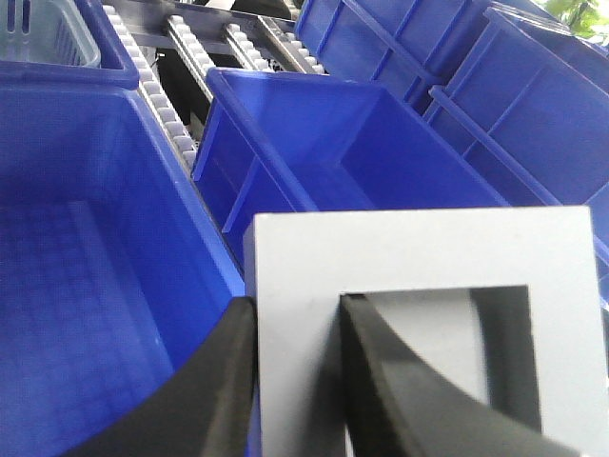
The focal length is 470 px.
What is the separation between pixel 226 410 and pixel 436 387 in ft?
0.111

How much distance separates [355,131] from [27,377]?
2.008 feet

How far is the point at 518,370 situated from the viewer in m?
0.129

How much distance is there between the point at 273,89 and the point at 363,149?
0.811ft

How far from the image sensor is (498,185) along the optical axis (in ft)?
2.676

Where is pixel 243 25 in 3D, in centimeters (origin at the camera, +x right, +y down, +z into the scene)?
(-12.3, -44.4, 114.0)

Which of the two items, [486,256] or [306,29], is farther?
[306,29]

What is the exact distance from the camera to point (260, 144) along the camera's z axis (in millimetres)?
518

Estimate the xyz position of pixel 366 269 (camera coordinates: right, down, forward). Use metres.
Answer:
(0.019, 0.016, 0.123)

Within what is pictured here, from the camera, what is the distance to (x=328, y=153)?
2.774 feet

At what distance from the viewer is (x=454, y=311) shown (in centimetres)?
13.5

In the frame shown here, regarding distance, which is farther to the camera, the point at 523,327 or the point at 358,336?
the point at 523,327

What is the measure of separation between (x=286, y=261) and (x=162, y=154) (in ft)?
1.160

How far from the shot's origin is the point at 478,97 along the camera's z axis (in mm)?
834

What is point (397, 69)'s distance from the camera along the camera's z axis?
984 millimetres

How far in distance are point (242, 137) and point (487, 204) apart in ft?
1.182

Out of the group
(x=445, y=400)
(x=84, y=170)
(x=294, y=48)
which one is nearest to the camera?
(x=445, y=400)

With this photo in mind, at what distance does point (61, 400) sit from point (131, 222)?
18.6 cm

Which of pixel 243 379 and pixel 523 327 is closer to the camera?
pixel 243 379

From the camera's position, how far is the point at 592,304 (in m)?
0.128

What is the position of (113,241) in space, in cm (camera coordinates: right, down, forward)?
(-20.9, 3.7, 54.7)

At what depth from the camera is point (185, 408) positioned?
0.235 feet

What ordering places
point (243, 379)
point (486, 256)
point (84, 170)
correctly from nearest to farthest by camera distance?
point (243, 379) < point (486, 256) < point (84, 170)
